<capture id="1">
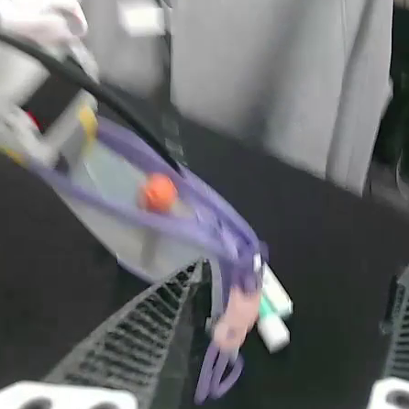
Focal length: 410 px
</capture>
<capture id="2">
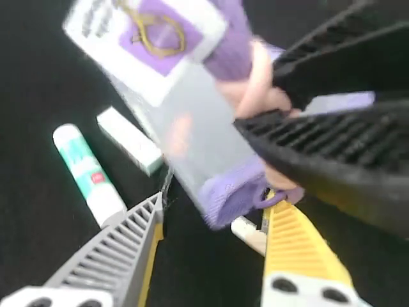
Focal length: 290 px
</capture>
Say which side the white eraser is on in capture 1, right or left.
Right
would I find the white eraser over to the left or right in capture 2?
Left
